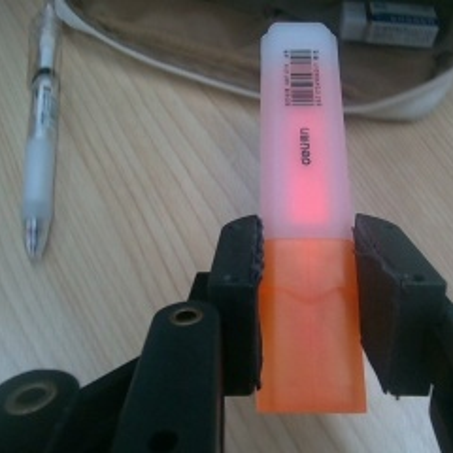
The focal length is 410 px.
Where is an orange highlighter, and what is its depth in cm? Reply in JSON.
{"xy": [312, 372], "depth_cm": 7.6}
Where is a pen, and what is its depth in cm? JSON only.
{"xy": [46, 27], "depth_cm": 21.0}
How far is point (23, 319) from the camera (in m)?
0.149
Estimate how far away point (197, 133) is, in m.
0.184
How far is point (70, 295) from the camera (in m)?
0.152
